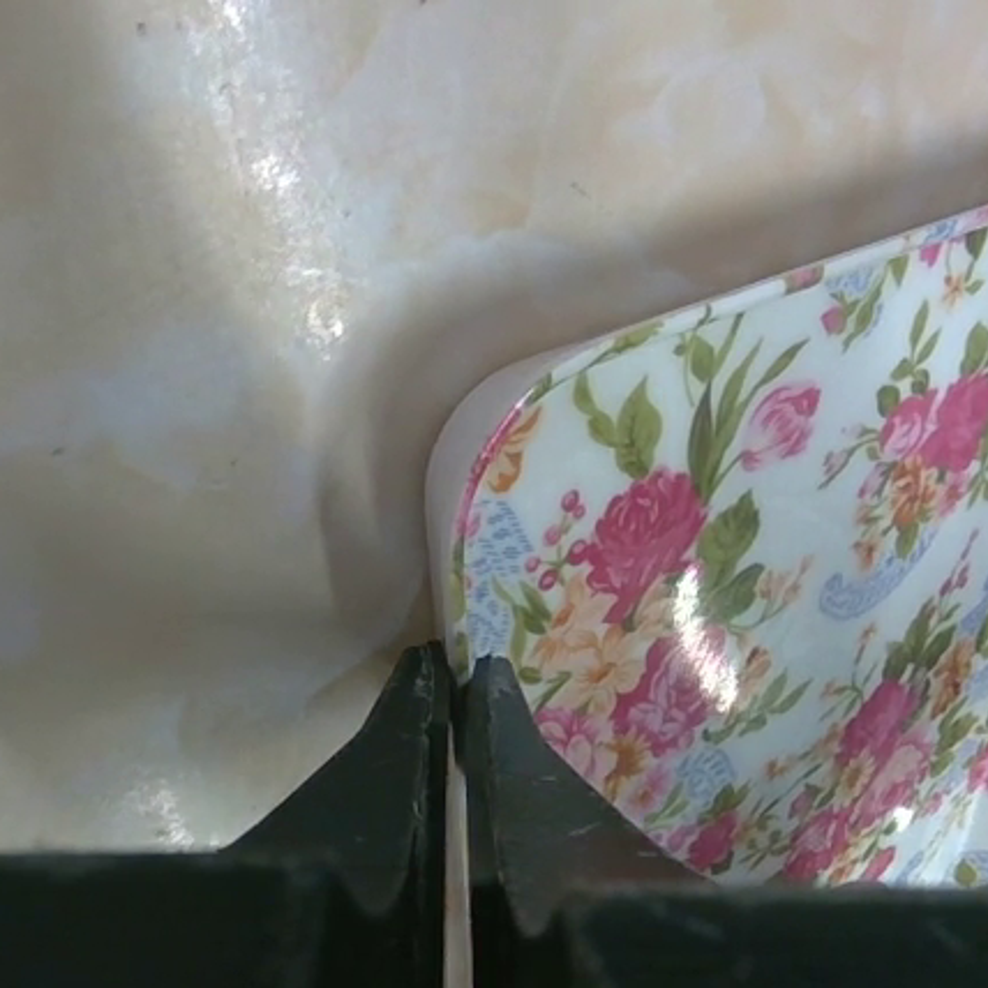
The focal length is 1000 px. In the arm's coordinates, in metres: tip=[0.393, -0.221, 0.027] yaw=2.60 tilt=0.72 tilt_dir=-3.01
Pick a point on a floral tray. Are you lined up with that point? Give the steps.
Floral tray: at (783, 502)
Going straight down, the gripper lands at: (430, 661)
Error right in the picture ≈ 0.077 m
Error up in the picture ≈ 0.010 m
Picture right, in the arm's axes = (cos(yaw), sin(yaw)) = (cos(2.60), sin(2.60)) = (-0.857, 0.516)
Picture up, in the arm's axes = (-sin(yaw), cos(yaw)) = (-0.516, -0.857)
Move = error right × picture right + error up × picture up = 0.077 × (-0.857, 0.516) + 0.010 × (-0.516, -0.857) = (-0.071, 0.031) m
New position = tip + move = (0.393, -0.221) + (-0.071, 0.031) = (0.322, -0.190) m
Length of the move = √((-0.071)² + 0.031²) = 0.077 m
Lined up (within 0.02 m)? 0.077 ≥ 0.02, so no
